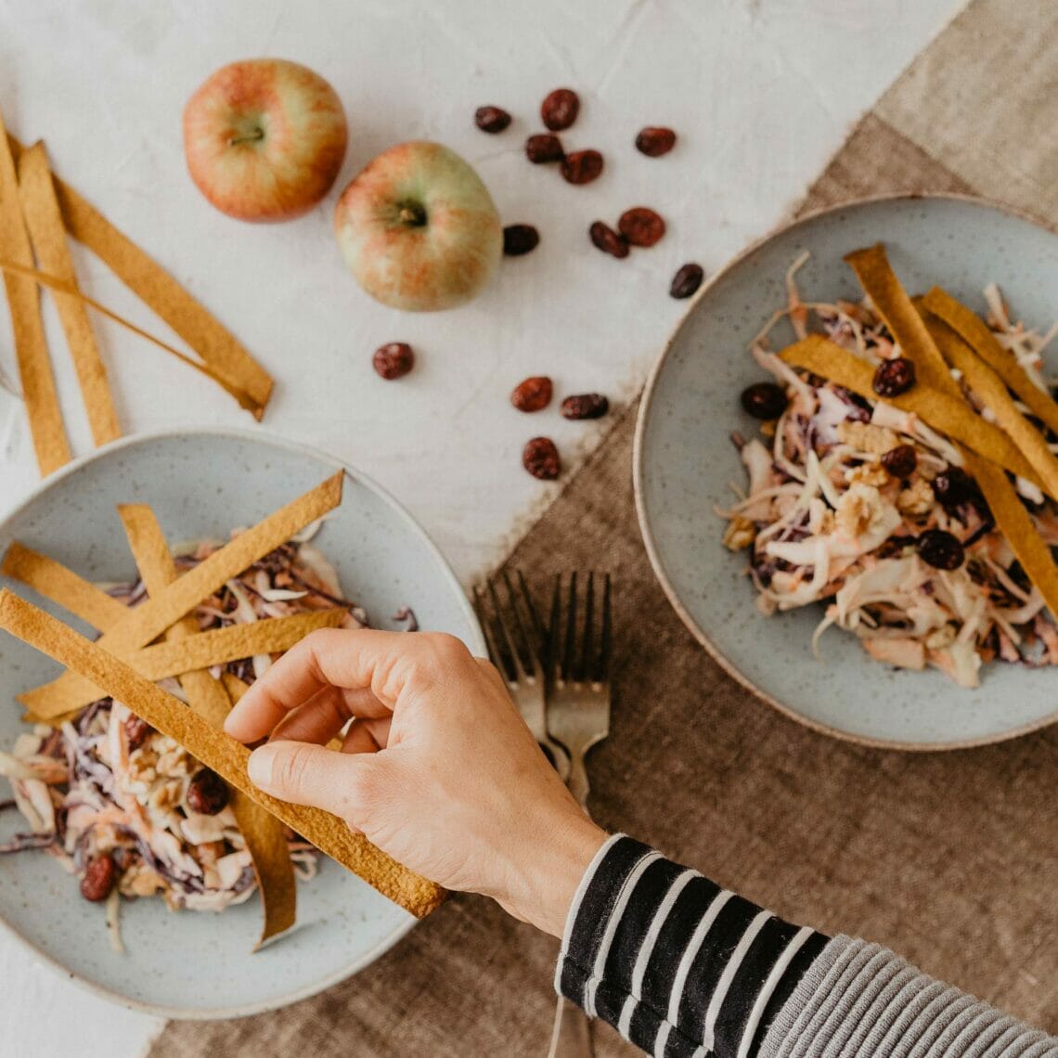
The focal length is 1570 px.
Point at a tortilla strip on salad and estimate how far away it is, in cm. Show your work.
Pixel: (217, 710)
Edges: (135, 504), (290, 926)
Size in the image = √((290 − 135)² + (926 − 504)²) = 450 px
True size ≈ 18.8 cm
Distance from the camera = focal length × true size / size in the image = 1570 × 18.8 / 450 = 65.6 cm
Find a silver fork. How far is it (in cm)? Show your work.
Pixel: (579, 678)
Edges: (574, 574), (581, 806)
Size in the image = √((581 − 574)² + (806 − 574)²) = 232 px
True size ≈ 10.4 cm
Distance from the camera = focal length × true size / size in the image = 1570 × 10.4 / 232 = 70.4 cm
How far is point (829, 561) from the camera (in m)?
0.67
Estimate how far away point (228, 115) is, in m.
0.70
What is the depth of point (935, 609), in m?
0.68
